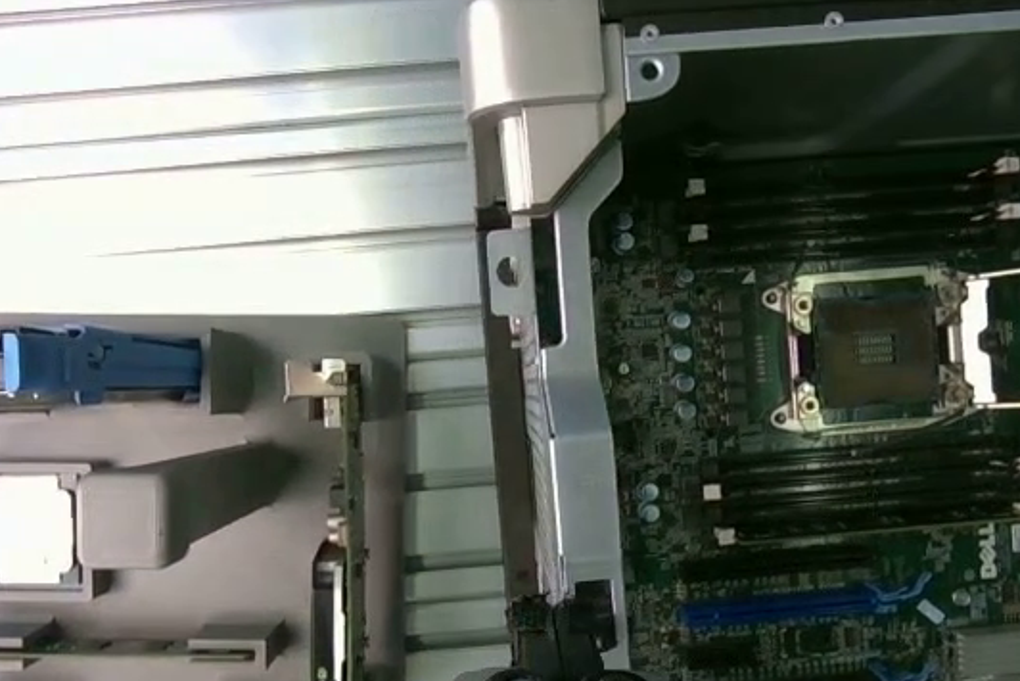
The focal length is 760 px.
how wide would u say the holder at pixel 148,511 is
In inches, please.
1 in
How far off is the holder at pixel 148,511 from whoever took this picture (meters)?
0.22 m
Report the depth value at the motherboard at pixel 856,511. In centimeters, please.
35 cm
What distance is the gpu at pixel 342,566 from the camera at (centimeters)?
29 cm
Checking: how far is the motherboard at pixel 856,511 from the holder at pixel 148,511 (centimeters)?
30 cm
